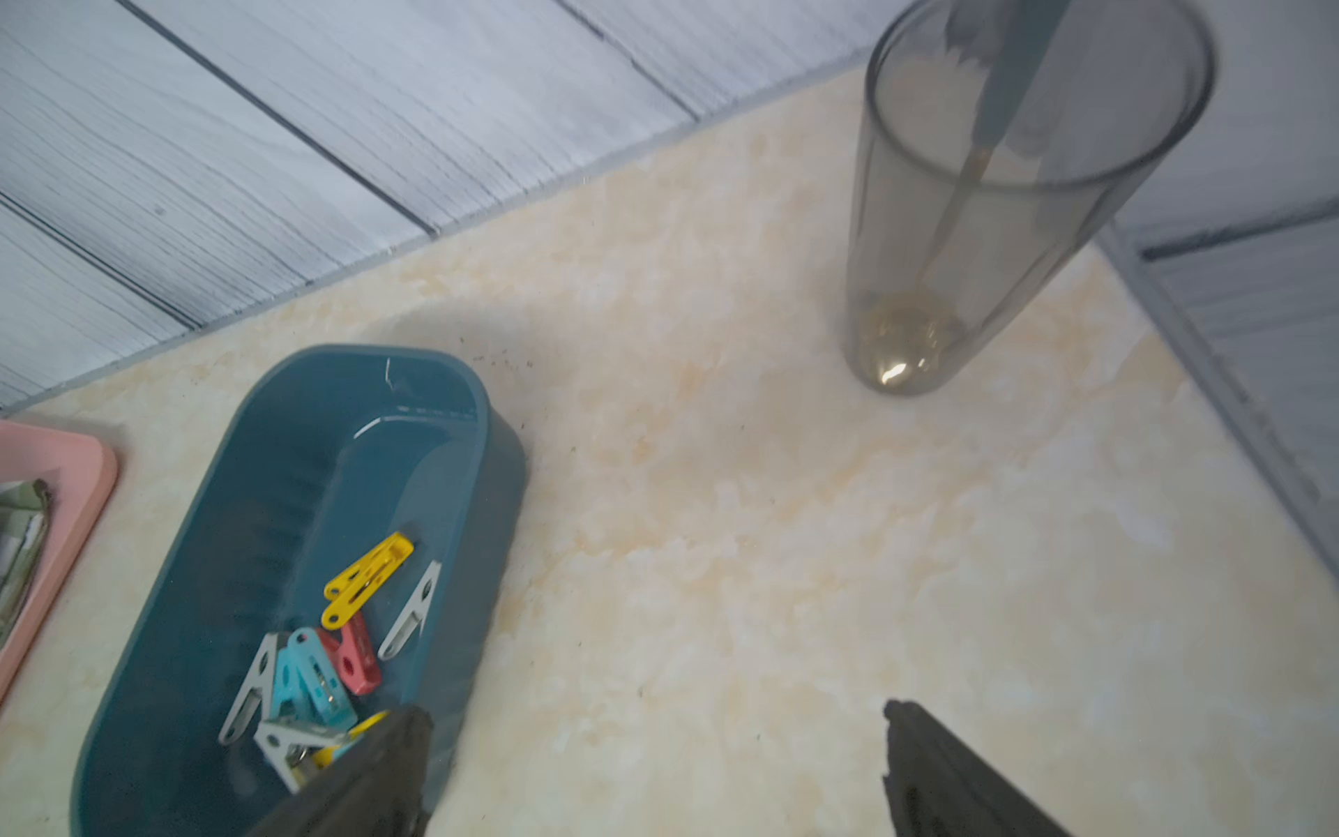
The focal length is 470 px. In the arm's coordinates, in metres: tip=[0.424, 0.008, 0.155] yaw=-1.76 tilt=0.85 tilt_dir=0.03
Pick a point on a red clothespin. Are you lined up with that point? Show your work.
Red clothespin: pixel (351, 655)
Spot straight below the gripper: (733, 663)
Gap right in the picture ≈ -0.216 m
Gap up in the picture ≈ 0.000 m
Picture right, in the arm's axes = (cos(yaw), sin(yaw)) = (cos(-1.76), sin(-1.76)) = (-0.188, -0.982)
Picture up, in the arm's axes = (-sin(yaw), cos(yaw)) = (0.982, -0.188)
Move = gap right × picture right + gap up × picture up = -0.216 × (-0.188, -0.982) + 0.000 × (0.982, -0.188) = (0.041, 0.212) m
Target = tip + move = (0.424, 0.008) + (0.041, 0.212) = (0.465, 0.220) m
Distance to move = √(0.041² + 0.212²) = 0.216 m
Lined up (within 0.02 m)? 0.216 ≥ 0.02, so no
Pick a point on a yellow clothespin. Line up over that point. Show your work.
Yellow clothespin: pixel (351, 588)
Spot straight below the gripper: (733, 663)
Gap right in the picture ≈ -0.222 m
Gap up in the picture ≈ 0.034 m
Picture right, in the arm's axes = (cos(yaw), sin(yaw)) = (cos(-1.76), sin(-1.76)) = (-0.188, -0.982)
Picture up, in the arm's axes = (-sin(yaw), cos(yaw)) = (0.982, -0.188)
Move = gap right × picture right + gap up × picture up = -0.222 × (-0.188, -0.982) + 0.034 × (0.982, -0.188) = (0.075, 0.212) m
Target = tip + move = (0.424, 0.008) + (0.075, 0.212) = (0.499, 0.220) m
Distance to move = √(0.075² + 0.212²) = 0.225 m
Already lined up (within 0.02 m)? 0.225 ≥ 0.02, so no
